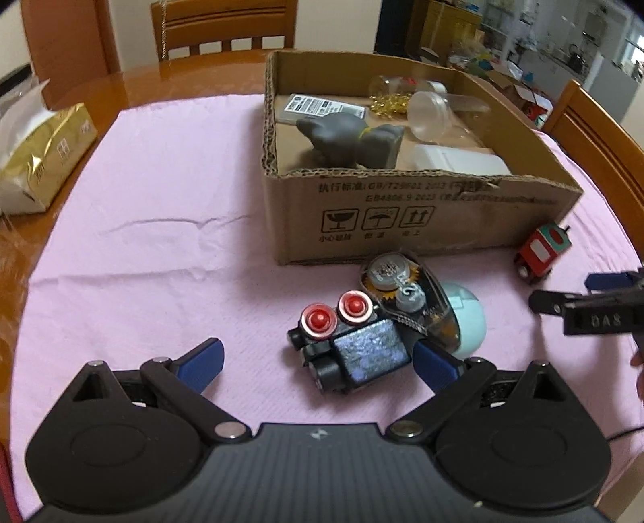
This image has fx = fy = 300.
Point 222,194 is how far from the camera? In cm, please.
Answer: Approx. 23.2 cm.
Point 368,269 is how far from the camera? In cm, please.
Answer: Approx. 19.0 cm.
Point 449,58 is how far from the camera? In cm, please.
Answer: Approx. 274.5 cm.
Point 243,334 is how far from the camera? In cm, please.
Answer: Approx. 17.2 cm.
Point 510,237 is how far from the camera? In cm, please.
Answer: Approx. 21.0 cm.
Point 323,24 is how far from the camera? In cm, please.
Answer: Approx. 147.1 cm.
